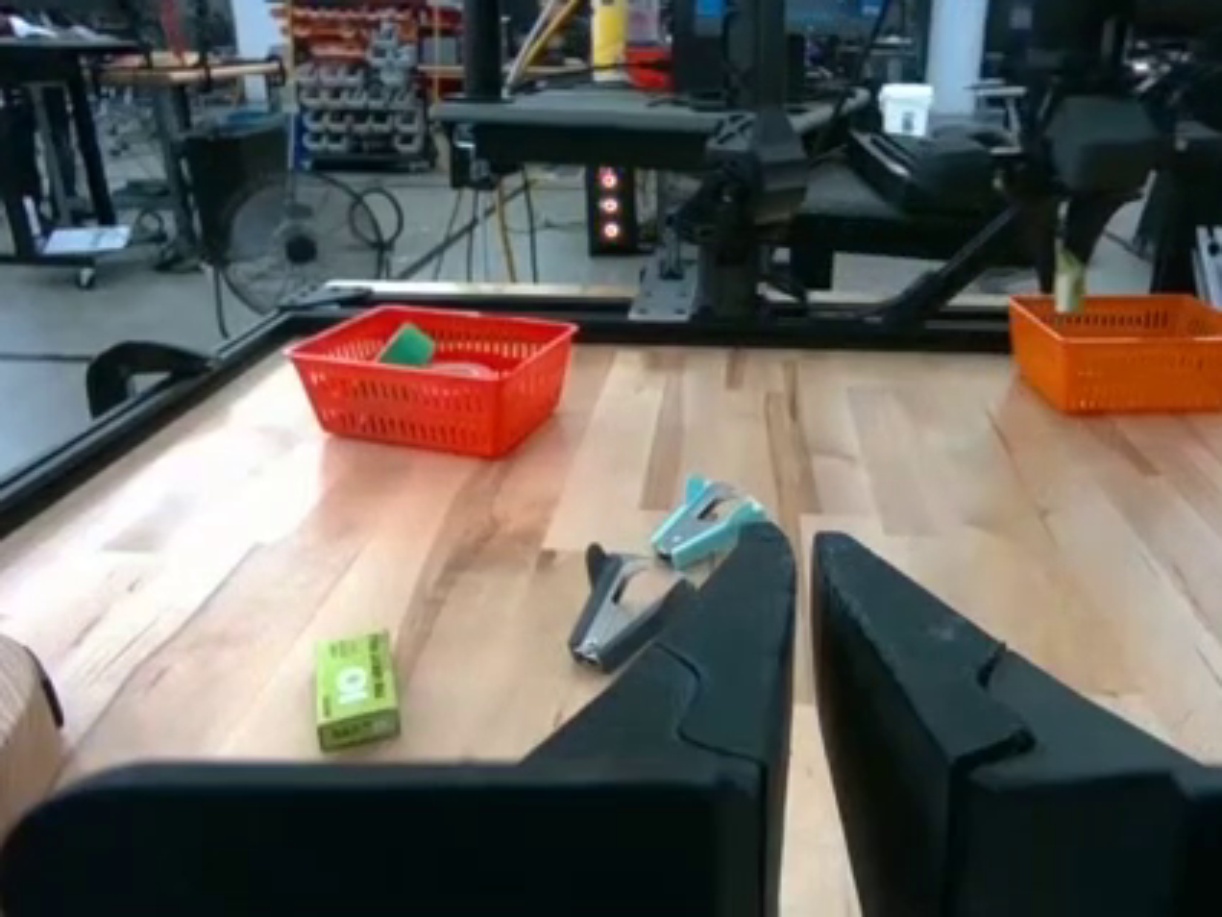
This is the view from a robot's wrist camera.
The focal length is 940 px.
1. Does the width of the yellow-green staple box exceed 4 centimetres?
Nope
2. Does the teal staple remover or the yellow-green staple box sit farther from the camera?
The teal staple remover
